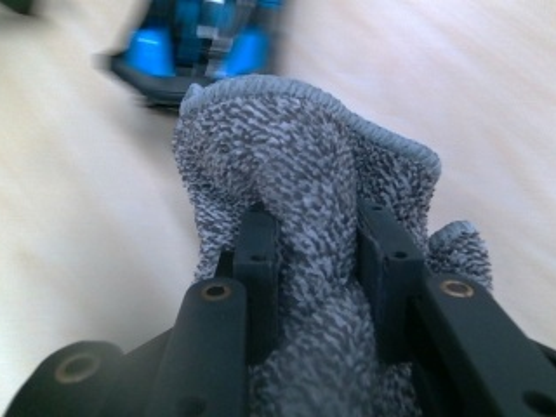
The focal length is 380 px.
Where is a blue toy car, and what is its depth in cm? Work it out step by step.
Location: (198, 42)
Opposite edges: (113, 54), (271, 54)
Span in the image = 271 − 113 = 158 px
Actual span ≈ 6.8 cm
Depth = focal length × actual span ÷ span in the image = 380 × 6.8 ÷ 158 = 16.4 cm
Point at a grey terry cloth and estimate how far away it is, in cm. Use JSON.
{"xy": [275, 148], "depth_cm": 8.8}
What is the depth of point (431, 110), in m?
0.171
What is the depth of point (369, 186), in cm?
9.8
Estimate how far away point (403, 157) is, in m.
0.095
